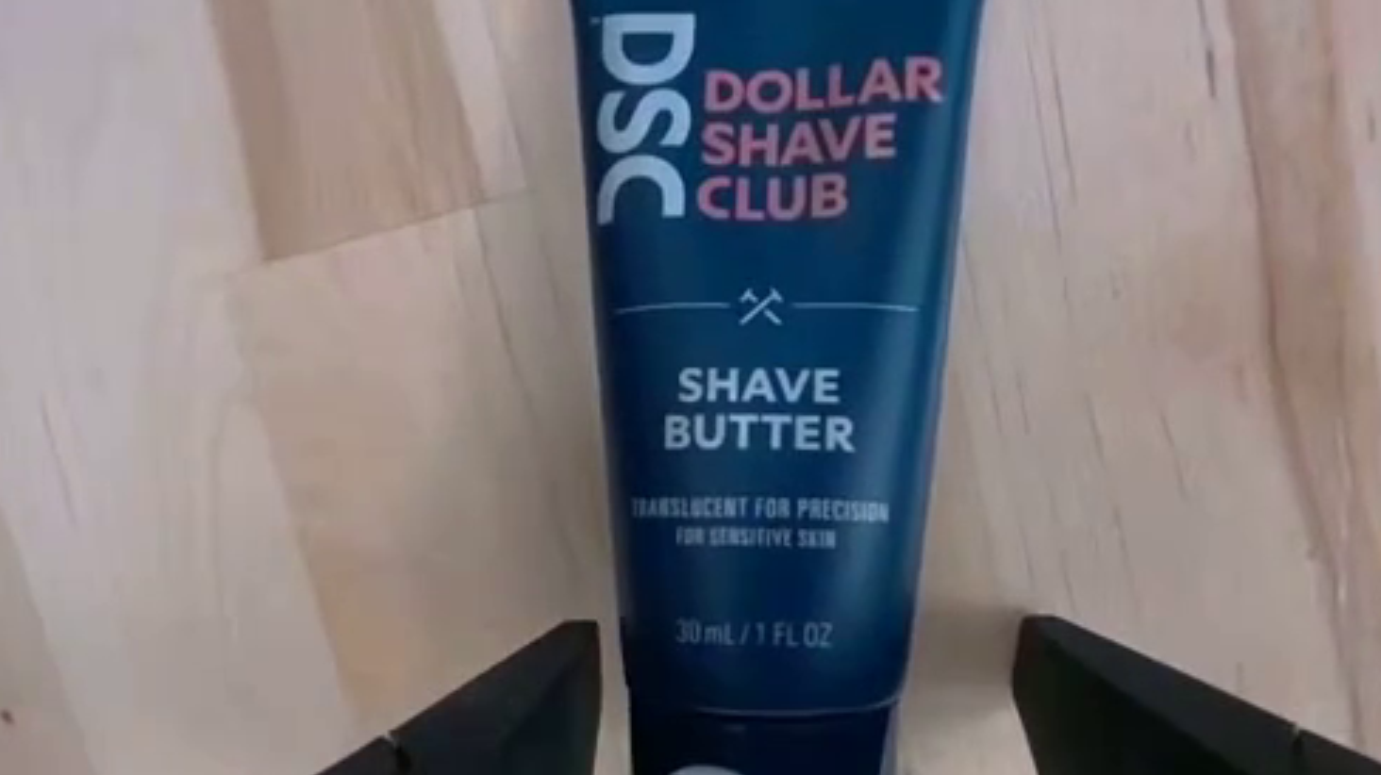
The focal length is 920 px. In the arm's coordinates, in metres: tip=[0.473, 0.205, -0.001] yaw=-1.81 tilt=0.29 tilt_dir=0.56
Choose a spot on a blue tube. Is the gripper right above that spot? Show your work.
Blue tube: pixel (773, 91)
Where the gripper would land: (829, 650)
Error right in the image ~ -0.004 m
Error up in the image ~ 0.059 m
Image right, in the arm's axes = (cos(yaw), sin(yaw)) = (cos(-1.81), sin(-1.81)) = (-0.237, -0.972)
Image up, in the arm's axes = (-sin(yaw), cos(yaw)) = (0.972, -0.237)
Move = error right * image right + error up * image up = -0.004 * (-0.237, -0.972) + 0.059 * (0.972, -0.237) = (0.058, -0.010) m
Goal = tip + move = (0.473, 0.205) + (0.058, -0.010) = (0.531, 0.195) m
Length of the move = sqrt(0.058**2 + (-0.010)**2) = 0.059 m
Lined up (within 0.02 m)? 0.059 >= 0.02, so no
